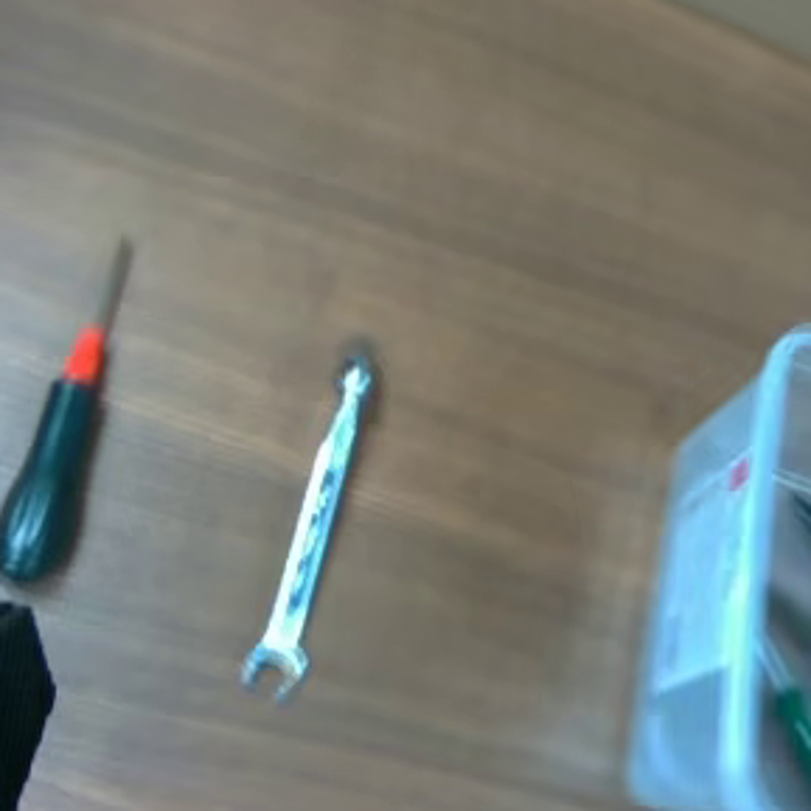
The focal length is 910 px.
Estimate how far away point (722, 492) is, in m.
0.353
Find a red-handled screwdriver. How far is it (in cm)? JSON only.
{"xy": [40, 514], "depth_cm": 31.8}
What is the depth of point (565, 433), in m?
0.418
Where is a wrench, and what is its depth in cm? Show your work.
Location: (276, 655)
Edges: (275, 667), (372, 368)
Size in the image = √((372 − 275)² + (667 − 368)²) = 314 px
True size ≈ 12.7 cm
Distance = focal length × true size ÷ size in the image = 910 × 12.7 ÷ 314 = 36.8 cm
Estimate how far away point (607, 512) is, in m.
0.406
